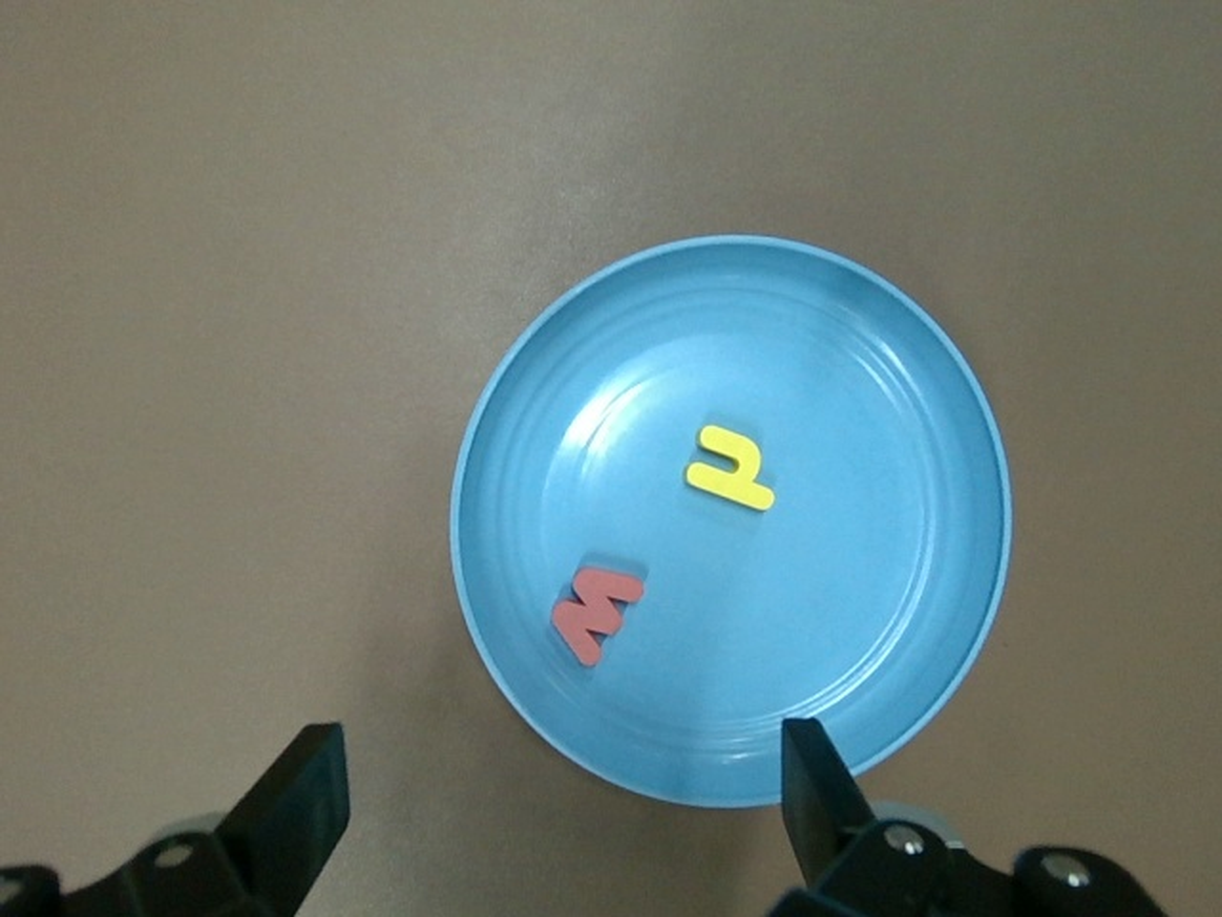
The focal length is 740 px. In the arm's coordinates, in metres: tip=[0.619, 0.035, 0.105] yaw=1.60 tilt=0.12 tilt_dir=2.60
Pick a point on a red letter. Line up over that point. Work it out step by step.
Red letter: pixel (598, 610)
Going straight down, the gripper lands at: (564, 624)
Offset right in the image ≈ 0.012 m
Offset up in the image ≈ 0.005 m
Image right, in the arm's axes = (cos(yaw), sin(yaw)) = (cos(1.60), sin(1.60)) = (-0.029, 1.000)
Image up, in the arm's axes = (-sin(yaw), cos(yaw)) = (-1.000, -0.029)
Move = offset right × image right + offset up × image up = 0.012 × (-0.029, 1.000) + 0.005 × (-1.000, -0.029) = (-0.005, 0.012) m
Target = tip + move = (0.619, 0.035) + (-0.005, 0.012) = (0.614, 0.047) m
Length of the move = √((-0.005)² + 0.012²) = 0.013 m
Lined up before the move (within 0.02 m)? 0.013 < 0.02, so yes
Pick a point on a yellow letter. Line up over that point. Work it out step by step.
Yellow letter: pixel (732, 488)
Going straight down, the gripper lands at: (564, 624)
Offset right in the image ≈ 0.061 m
Offset up in the image ≈ 0.047 m
Image right, in the arm's axes = (cos(yaw), sin(yaw)) = (cos(1.60), sin(1.60)) = (-0.029, 1.000)
Image up, in the arm's axes = (-sin(yaw), cos(yaw)) = (-1.000, -0.029)
Move = offset right × image right + offset up × image up = 0.061 × (-0.029, 1.000) + 0.047 × (-1.000, -0.029) = (-0.049, 0.060) m
Target = tip + move = (0.619, 0.035) + (-0.049, 0.060) = (0.570, 0.095) m
Length of the move = √((-0.049)² + 0.060²) = 0.077 m
Lined up before the move (within 0.02 m)? 0.077 ≥ 0.02, so no
